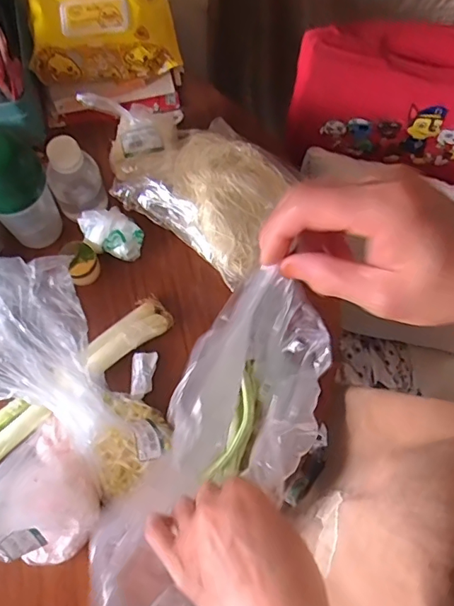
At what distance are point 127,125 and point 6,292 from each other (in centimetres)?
30.5

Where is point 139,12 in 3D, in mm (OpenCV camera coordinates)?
(-127, -414, 740)

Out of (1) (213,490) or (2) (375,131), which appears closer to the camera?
(1) (213,490)

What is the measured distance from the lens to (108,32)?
0.71m

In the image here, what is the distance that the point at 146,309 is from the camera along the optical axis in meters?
0.67

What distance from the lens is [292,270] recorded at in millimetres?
286

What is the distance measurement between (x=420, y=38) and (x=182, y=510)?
2.503 feet

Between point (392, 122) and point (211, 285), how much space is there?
41.4 cm

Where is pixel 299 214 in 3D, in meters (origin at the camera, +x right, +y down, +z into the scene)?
(0.038, -0.045, 0.260)

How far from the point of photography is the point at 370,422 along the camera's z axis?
0.60 m

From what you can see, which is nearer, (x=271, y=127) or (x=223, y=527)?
(x=223, y=527)

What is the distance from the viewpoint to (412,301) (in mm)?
259

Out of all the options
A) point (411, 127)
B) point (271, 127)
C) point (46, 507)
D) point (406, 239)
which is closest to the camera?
point (406, 239)

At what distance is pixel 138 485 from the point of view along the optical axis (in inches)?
22.28

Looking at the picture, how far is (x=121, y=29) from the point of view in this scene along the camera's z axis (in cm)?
72.3

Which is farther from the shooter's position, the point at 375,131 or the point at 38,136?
the point at 375,131

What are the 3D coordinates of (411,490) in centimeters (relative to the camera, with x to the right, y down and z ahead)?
(16.8, 17.1, 43.2)

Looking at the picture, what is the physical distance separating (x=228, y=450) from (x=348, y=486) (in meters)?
0.17

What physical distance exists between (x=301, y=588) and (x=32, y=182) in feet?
1.72

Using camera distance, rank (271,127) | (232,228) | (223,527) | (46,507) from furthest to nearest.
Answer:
1. (271,127)
2. (232,228)
3. (46,507)
4. (223,527)

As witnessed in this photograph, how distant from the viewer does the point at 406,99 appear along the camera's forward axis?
805 mm

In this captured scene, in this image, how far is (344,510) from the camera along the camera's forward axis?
1.793 feet

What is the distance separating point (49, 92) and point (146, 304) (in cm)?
36.5
